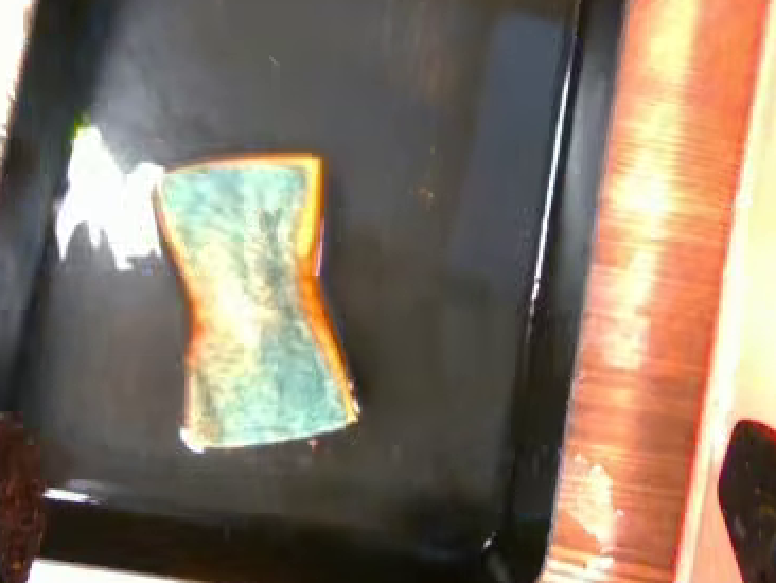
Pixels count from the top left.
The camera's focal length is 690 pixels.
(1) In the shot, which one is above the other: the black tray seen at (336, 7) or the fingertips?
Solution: the black tray seen at (336, 7)
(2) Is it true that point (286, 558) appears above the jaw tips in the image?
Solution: no
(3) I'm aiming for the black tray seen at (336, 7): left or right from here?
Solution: left
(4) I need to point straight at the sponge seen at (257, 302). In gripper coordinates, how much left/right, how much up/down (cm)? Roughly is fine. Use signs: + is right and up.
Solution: (-4, -6)
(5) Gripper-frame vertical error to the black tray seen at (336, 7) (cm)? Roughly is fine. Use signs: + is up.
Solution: 3
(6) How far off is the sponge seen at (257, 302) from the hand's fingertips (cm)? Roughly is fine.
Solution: 16
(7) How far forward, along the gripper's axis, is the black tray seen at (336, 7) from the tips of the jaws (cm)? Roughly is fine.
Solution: 20
